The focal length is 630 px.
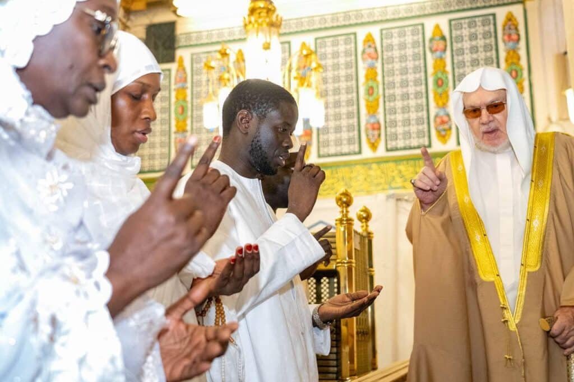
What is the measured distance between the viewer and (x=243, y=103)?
8.54ft

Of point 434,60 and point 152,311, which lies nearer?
point 152,311

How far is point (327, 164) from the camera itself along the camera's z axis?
28.0 feet

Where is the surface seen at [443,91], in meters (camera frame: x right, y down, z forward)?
(2.07, -1.33, 8.34)

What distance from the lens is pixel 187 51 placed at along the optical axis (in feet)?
30.9

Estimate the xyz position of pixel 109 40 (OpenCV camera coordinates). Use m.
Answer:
(-0.39, -0.33, 1.37)

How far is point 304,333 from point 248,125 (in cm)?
85

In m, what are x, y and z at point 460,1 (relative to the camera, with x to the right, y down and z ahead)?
(2.35, -2.57, 8.54)

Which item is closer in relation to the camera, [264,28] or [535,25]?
[264,28]

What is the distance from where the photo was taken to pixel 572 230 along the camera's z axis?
9.86 feet

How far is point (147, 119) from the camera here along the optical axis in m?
2.23

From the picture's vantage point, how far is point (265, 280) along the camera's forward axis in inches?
80.7

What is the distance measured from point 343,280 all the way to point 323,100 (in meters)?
3.27

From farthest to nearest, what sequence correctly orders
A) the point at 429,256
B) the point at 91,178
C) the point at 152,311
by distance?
the point at 429,256, the point at 91,178, the point at 152,311

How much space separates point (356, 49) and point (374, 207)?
225 cm

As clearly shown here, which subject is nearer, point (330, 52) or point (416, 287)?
point (416, 287)

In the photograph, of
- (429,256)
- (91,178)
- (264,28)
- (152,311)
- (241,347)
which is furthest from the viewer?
(264,28)

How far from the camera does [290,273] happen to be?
209 cm

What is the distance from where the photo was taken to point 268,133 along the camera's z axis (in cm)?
253

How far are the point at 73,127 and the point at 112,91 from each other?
37 centimetres

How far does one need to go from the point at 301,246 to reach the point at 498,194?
1517mm

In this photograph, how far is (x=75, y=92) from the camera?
4.28 ft

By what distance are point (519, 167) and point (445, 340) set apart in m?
0.98
